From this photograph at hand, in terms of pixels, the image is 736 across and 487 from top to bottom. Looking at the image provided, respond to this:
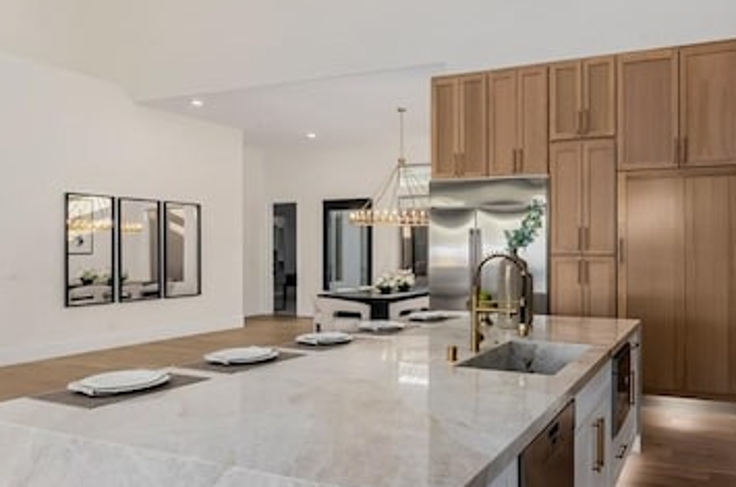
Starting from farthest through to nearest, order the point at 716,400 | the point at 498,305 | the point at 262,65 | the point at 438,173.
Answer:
the point at 262,65
the point at 438,173
the point at 716,400
the point at 498,305

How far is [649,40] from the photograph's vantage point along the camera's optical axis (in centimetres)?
451

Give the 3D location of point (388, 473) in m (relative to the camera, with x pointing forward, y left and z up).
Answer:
(1.07, -0.05, -0.43)

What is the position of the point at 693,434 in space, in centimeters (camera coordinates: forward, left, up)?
(363, -228, -135)

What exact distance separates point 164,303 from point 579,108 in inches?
248

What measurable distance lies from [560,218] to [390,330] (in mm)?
2482

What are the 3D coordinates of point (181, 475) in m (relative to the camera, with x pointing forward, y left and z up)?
(1.24, 0.36, -0.47)

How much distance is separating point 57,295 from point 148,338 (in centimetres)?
127

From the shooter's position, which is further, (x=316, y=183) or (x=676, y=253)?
(x=316, y=183)

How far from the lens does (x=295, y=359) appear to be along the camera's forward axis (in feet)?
7.35

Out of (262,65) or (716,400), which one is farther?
(262,65)

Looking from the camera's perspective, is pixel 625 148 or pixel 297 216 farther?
pixel 297 216

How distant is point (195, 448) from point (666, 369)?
4.00 meters

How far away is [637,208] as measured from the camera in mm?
4366

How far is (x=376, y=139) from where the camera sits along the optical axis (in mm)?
9574

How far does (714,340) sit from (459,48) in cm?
353

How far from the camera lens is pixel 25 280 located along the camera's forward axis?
23.9ft

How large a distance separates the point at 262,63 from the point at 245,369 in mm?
5461

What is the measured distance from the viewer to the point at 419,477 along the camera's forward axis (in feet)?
3.41

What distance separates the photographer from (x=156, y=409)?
1.63 metres

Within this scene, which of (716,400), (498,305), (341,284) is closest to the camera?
(498,305)

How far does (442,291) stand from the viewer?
5.39 metres

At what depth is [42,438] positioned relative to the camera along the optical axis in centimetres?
149
